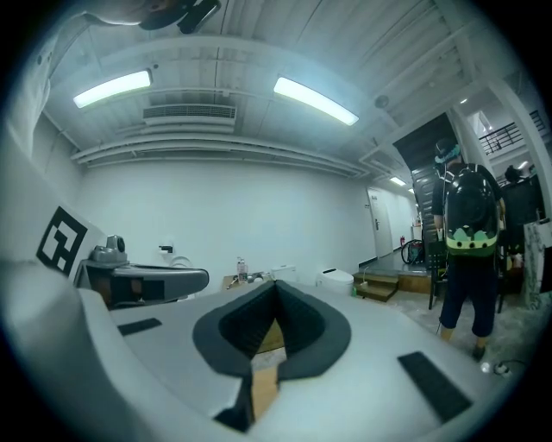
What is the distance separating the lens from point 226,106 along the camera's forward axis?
4.097 ft

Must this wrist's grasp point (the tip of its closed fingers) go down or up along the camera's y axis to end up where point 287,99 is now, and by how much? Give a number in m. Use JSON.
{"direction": "up", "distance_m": 1.591}

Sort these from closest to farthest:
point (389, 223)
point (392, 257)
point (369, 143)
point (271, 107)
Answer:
1. point (271, 107)
2. point (369, 143)
3. point (392, 257)
4. point (389, 223)

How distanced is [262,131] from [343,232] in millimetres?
2482

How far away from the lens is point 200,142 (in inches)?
61.31

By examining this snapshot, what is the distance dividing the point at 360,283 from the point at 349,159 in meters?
2.746

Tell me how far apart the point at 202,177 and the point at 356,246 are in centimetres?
333.3

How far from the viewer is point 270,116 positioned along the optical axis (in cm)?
164.8

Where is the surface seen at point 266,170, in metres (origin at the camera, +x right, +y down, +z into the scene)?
(-0.154, -0.858, 2.197)

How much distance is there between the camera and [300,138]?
2.122 m

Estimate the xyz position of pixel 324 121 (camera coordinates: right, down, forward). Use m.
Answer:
(0.795, -1.568, 1.722)

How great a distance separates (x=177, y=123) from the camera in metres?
1.253

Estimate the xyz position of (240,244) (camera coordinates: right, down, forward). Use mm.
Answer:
(-499, 362, 1824)

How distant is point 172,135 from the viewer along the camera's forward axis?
4.268 feet

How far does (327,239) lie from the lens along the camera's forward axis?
2360 mm

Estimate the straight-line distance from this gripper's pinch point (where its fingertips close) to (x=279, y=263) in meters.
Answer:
1.949

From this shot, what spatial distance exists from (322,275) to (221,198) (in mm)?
1985

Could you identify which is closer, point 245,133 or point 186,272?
point 186,272

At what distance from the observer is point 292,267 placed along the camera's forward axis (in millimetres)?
1824

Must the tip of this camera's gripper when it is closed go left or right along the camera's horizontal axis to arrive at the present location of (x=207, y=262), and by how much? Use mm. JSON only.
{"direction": "left", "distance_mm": 921}

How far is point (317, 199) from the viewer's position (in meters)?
2.462

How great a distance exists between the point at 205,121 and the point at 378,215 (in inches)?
177.60

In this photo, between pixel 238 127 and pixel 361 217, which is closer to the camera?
pixel 238 127

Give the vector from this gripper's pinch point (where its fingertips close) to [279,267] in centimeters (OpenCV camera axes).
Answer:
(8.0, 64.8, 174.9)

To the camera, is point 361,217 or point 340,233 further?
point 361,217

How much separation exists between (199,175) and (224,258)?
1313 mm

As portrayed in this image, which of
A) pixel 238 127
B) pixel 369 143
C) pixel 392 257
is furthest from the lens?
pixel 392 257
